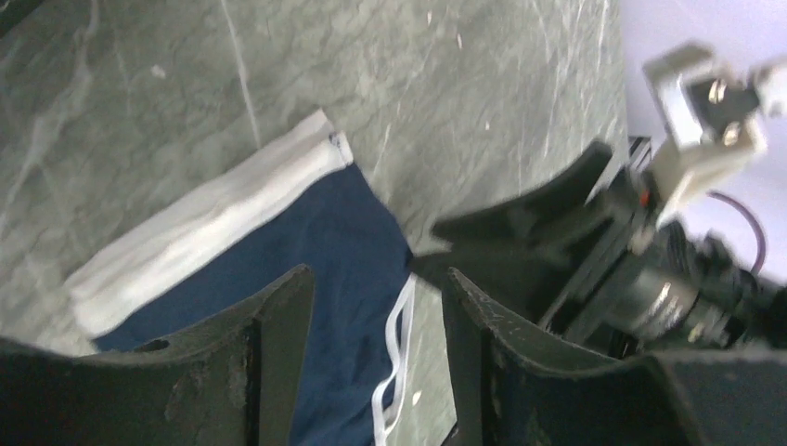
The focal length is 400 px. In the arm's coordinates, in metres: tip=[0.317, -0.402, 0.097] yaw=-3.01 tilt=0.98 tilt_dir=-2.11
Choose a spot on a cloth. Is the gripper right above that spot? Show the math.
Cloth: at (288, 213)
Spot straight below the gripper: (284, 241)
Gap right in the image: about 0.003 m
Gap up in the image: about 0.014 m
Image right, in the arm's axes = (cos(yaw), sin(yaw)) = (cos(-3.01), sin(-3.01)) = (-0.991, -0.131)
Image up, in the arm's axes = (-sin(yaw), cos(yaw)) = (0.131, -0.991)
Move = gap right * image right + gap up * image up = 0.003 * (-0.991, -0.131) + 0.014 * (0.131, -0.991) = (-0.001, -0.014) m
Goal = tip + move = (0.317, -0.402) + (-0.001, -0.014) = (0.316, -0.416) m
Length of the move = sqrt((-0.001)^2 + (-0.014)^2) = 0.014 m
Lined up (within 0.02 m)? 0.014 < 0.02, so yes
